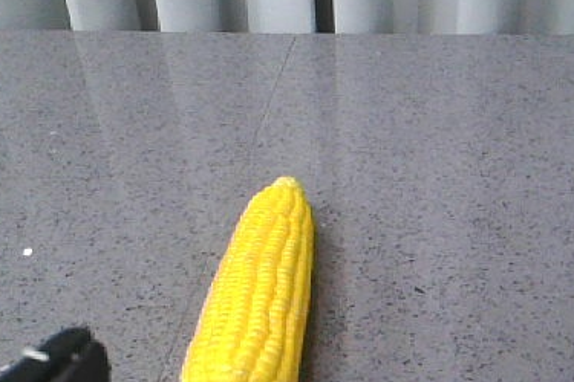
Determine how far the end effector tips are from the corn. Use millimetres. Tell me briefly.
Roughly 198 millimetres.

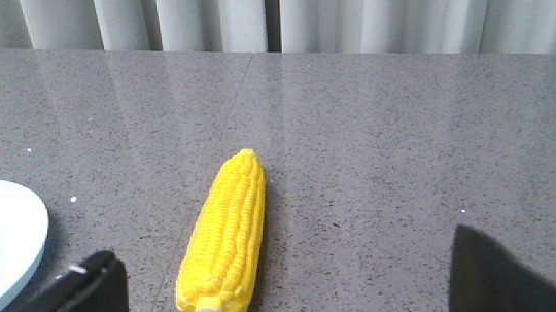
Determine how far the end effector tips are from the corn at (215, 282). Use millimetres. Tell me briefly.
Roughly 200 millimetres.

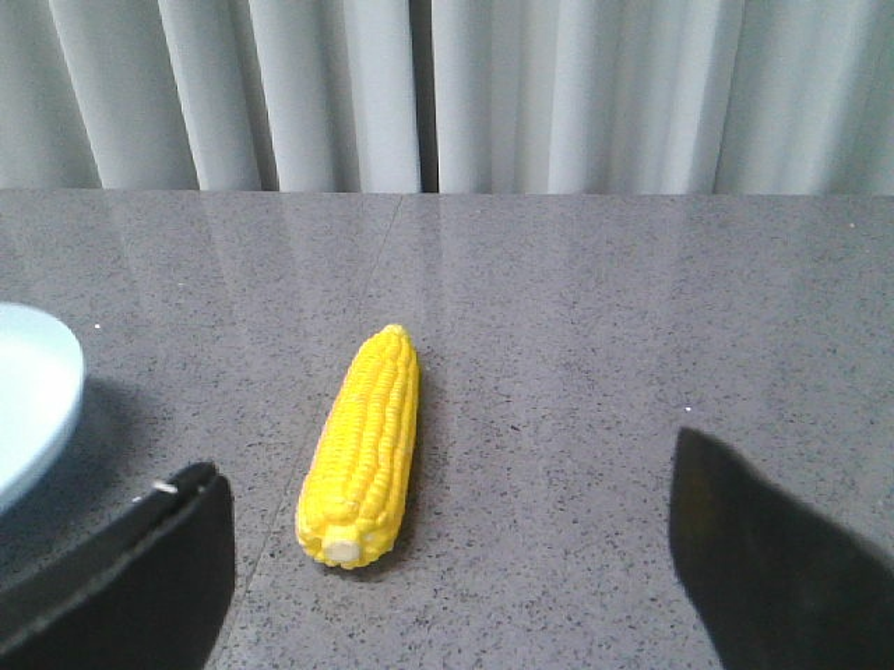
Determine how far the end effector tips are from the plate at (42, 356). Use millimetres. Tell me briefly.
Roughly 394 millimetres.

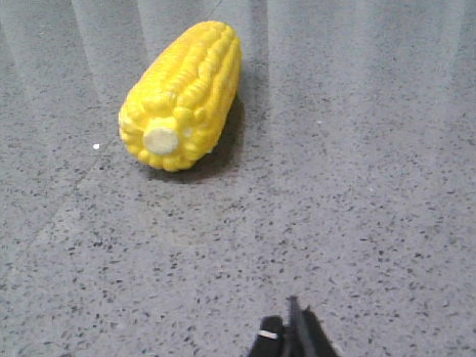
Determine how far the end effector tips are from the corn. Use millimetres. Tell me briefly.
Roughly 153 millimetres.

